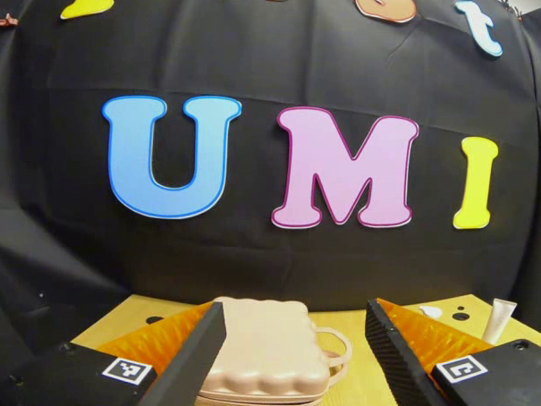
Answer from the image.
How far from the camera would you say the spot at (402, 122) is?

Approx. 67.8 cm

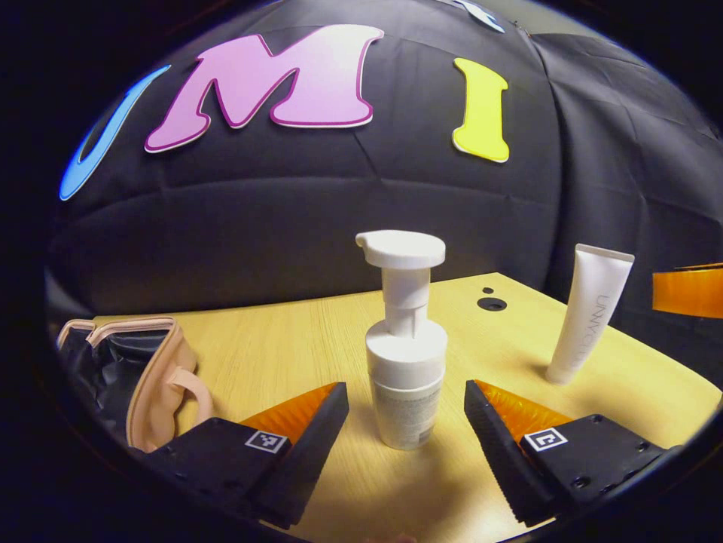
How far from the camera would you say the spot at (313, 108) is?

Approx. 27.6 cm

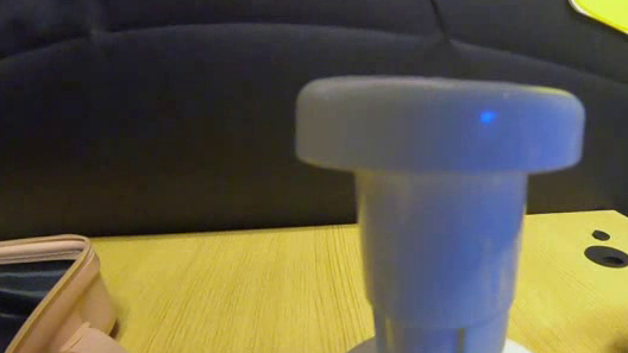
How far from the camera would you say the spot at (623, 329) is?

Approx. 20.5 cm

